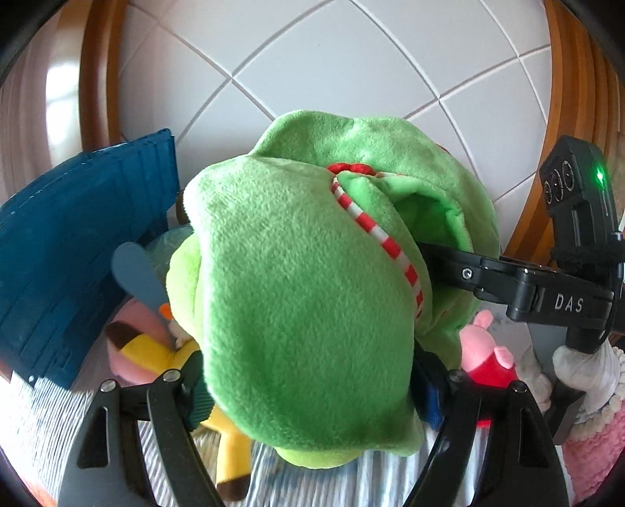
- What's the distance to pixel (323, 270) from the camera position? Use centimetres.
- Approximately 7.4 cm.
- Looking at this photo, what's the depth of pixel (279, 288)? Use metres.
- Approximately 0.071 m.
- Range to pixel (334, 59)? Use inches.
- 19.4 in or so.
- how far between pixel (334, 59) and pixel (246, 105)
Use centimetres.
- That's roughly 29.3 cm.
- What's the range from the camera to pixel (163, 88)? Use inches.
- The depth is 20.6 in.
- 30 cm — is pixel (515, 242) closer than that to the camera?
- Nope.
